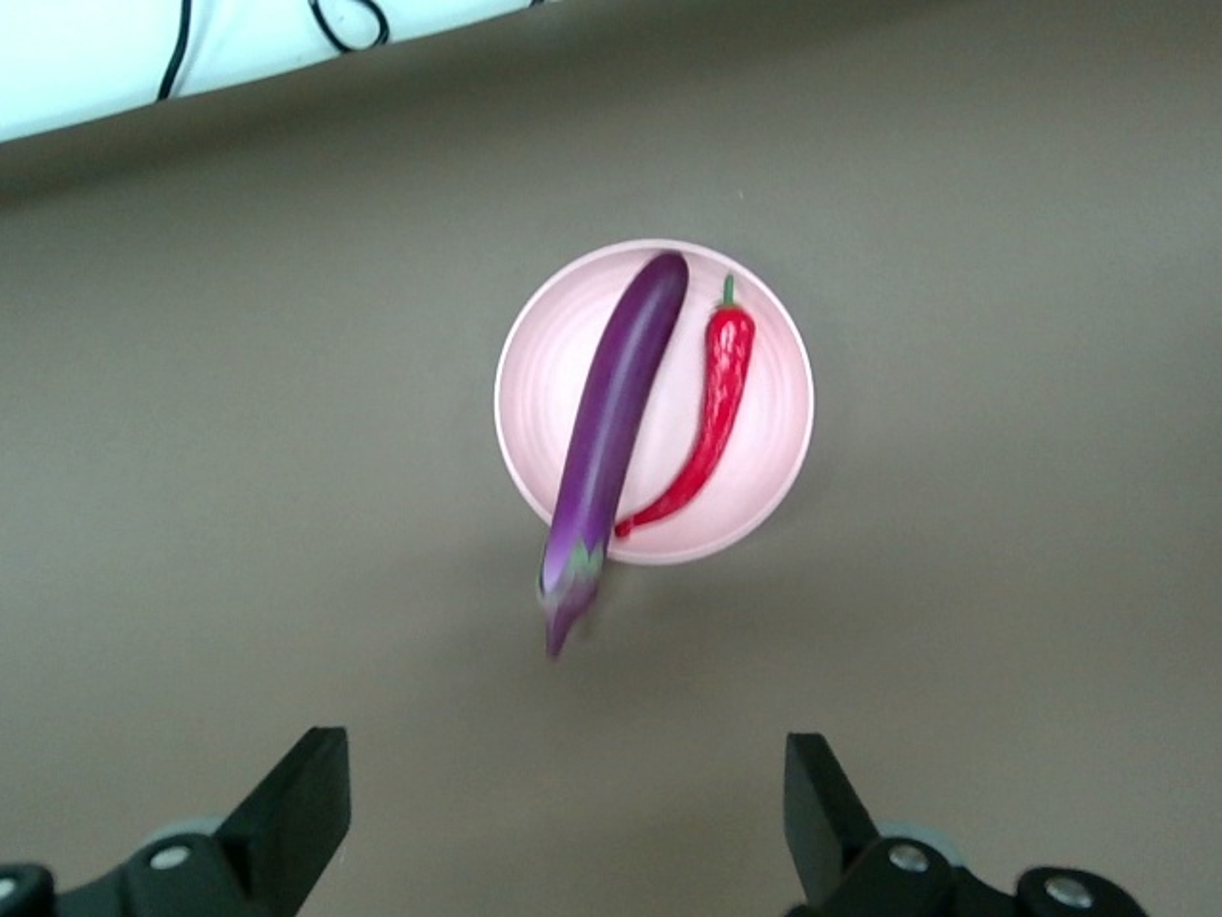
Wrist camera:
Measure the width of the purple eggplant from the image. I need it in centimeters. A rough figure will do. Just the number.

4

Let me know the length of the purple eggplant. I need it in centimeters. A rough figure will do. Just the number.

24

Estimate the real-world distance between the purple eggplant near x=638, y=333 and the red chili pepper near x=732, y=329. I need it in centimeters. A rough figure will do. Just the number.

6

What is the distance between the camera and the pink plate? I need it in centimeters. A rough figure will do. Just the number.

47

